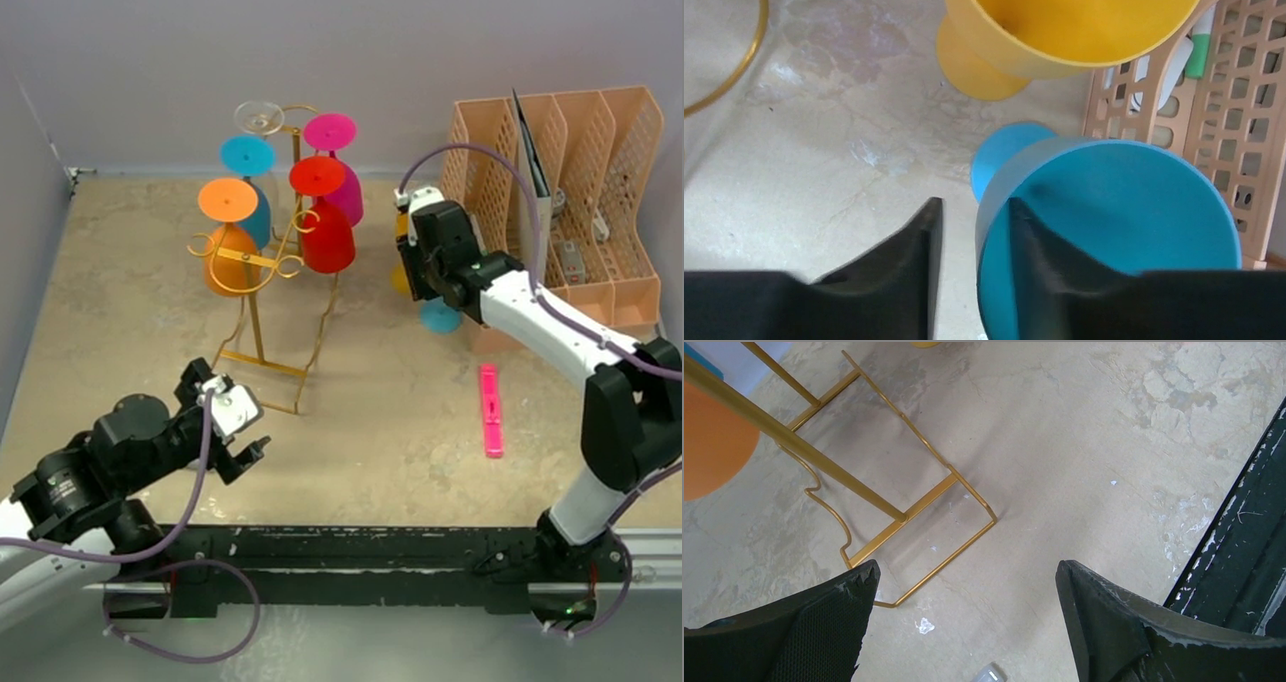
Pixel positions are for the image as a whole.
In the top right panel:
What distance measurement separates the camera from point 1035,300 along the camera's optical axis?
0.242 feet

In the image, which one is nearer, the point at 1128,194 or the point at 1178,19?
the point at 1178,19

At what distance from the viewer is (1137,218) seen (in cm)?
16.2

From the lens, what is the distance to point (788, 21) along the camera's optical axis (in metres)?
0.251

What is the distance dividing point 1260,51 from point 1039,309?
25.1 centimetres

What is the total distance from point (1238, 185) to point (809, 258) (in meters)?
0.286

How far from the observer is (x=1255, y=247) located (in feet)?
0.711

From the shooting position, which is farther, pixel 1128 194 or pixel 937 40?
pixel 937 40

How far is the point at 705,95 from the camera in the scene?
0.248m

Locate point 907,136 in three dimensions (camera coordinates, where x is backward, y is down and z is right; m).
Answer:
(-0.269, -0.024, -0.054)

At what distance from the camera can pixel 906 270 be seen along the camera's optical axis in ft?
0.261

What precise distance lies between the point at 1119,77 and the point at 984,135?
9.7 cm

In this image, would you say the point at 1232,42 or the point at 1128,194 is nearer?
the point at 1128,194

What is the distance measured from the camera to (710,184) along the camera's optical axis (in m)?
0.253

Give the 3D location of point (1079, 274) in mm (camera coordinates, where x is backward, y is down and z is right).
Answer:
(-77, 21, 19)

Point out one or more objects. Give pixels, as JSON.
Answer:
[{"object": "blue wine glass", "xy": [1120, 221]}]

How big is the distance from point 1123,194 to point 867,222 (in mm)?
180

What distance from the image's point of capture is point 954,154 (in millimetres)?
274
